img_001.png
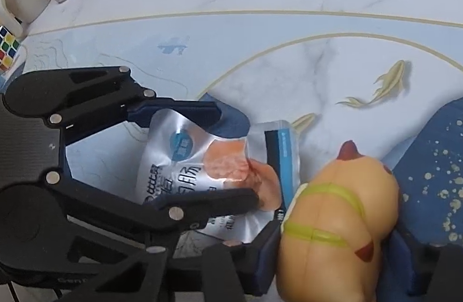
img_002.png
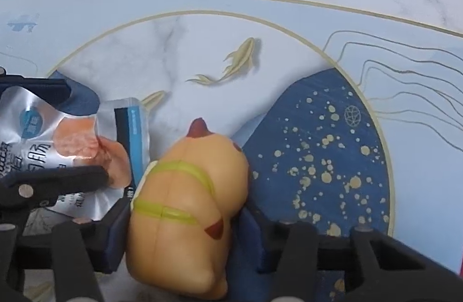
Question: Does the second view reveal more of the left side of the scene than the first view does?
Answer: No

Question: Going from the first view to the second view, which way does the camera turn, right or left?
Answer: Right

